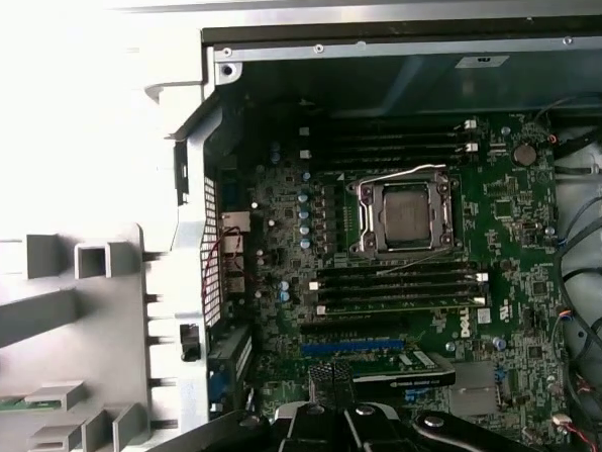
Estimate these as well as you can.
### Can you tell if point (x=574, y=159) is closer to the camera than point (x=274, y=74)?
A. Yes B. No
B.

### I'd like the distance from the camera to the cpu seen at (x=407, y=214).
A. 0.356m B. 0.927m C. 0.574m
A.

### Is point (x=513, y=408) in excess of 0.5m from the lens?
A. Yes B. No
B.

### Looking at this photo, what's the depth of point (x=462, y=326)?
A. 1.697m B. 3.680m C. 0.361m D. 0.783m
C.

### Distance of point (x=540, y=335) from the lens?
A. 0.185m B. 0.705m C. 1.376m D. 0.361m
D.

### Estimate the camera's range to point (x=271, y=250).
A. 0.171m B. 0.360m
B.

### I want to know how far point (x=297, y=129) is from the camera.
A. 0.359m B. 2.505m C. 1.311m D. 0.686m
A.

